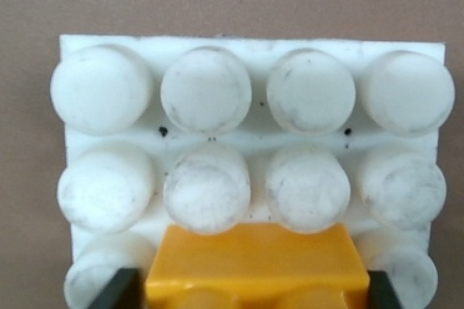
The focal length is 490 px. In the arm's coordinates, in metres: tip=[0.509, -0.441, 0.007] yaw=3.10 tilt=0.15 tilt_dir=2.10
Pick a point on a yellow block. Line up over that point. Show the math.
Yellow block: pixel (255, 294)
Spot straight below the gripper: (251, 288)
Error right in the picture ≈ 0.001 m
Error up in the picture ≈ 0.015 m
Picture right, in the arm's axes = (cos(yaw), sin(yaw)) = (cos(3.10), sin(3.10)) = (-0.999, 0.042)
Picture up, in the arm's axes = (-sin(yaw), cos(yaw)) = (-0.042, -0.999)
Move = error right × picture right + error up × picture up = 0.001 × (-0.999, 0.042) + 0.015 × (-0.042, -0.999) = (-0.002, -0.015) m
Target = tip + move = (0.509, -0.441) + (-0.002, -0.015) = (0.507, -0.456) m
Distance to move = √((-0.002)² + (-0.015)²) = 0.015 m
Already lined up (within 0.02 m)? 0.015 < 0.02, so yes
